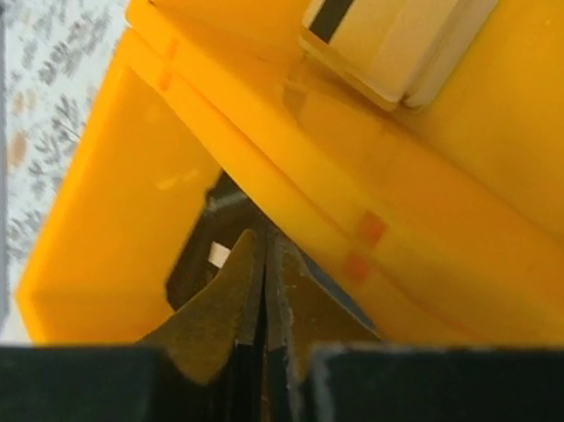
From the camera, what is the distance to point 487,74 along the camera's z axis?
0.598 feet

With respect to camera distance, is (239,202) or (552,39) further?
(239,202)

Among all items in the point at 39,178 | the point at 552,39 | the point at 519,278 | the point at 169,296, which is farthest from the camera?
the point at 39,178

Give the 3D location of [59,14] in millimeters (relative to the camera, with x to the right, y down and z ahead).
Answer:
(-163, -144, 420)

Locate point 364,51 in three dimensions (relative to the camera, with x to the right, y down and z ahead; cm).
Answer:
(2.7, -5.3, 19.4)

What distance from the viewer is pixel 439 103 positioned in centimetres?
19.4

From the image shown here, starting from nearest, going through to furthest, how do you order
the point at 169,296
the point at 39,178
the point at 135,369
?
1. the point at 135,369
2. the point at 169,296
3. the point at 39,178

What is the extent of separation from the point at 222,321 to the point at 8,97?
462 millimetres

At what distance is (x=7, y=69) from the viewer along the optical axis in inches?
19.25

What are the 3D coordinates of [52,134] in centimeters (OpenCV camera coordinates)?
(-16.3, -5.4, 41.5)

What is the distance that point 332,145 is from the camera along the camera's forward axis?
5.34 inches

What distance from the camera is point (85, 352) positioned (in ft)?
0.111

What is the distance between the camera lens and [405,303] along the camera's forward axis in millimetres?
112

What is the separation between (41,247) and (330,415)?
213 mm

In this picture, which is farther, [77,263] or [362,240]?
[77,263]

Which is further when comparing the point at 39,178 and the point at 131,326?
the point at 39,178

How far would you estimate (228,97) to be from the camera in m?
0.150

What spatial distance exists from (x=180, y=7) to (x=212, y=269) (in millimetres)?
103

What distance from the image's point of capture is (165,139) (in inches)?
8.56

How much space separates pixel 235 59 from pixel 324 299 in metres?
0.099

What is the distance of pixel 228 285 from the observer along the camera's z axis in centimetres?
10.4

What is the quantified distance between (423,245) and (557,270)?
50 millimetres

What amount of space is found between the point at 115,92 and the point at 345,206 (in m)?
0.111
